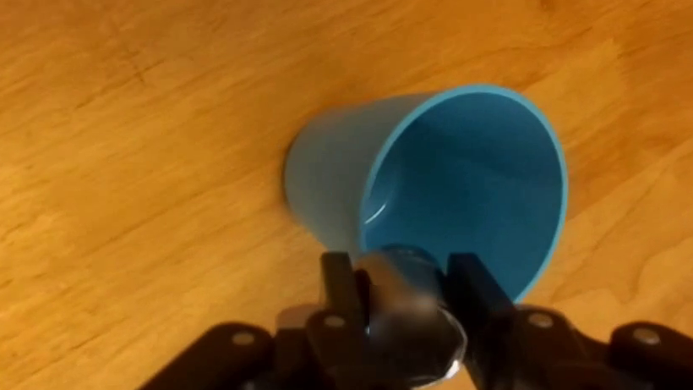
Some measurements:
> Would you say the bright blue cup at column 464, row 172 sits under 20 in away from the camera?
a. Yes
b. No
a
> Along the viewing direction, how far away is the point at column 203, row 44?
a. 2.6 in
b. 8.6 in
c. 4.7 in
b
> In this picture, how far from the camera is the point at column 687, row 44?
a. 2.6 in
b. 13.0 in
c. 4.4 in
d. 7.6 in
b
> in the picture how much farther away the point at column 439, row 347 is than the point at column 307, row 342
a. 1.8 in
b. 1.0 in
b
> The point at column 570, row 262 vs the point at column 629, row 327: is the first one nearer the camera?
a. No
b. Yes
a
